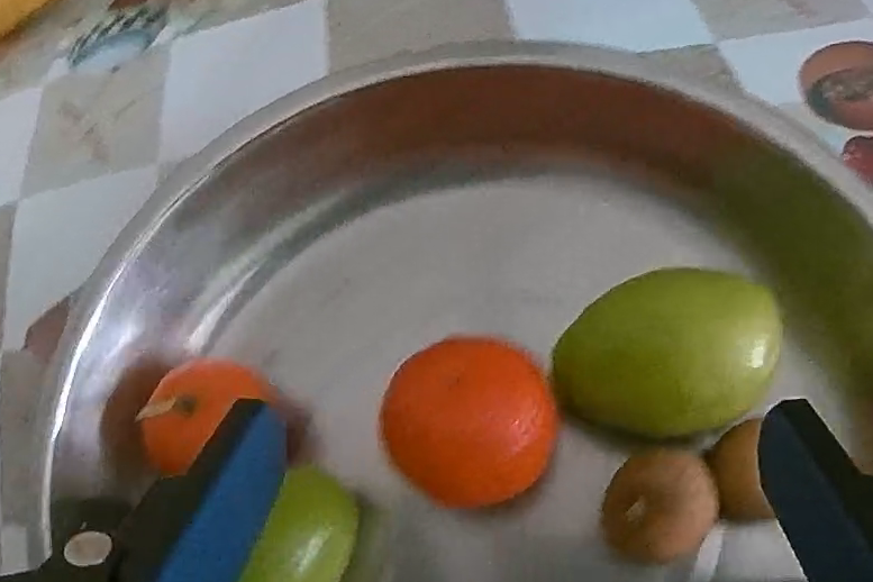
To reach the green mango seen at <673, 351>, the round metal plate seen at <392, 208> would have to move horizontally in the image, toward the right.
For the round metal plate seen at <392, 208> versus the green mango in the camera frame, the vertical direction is up.
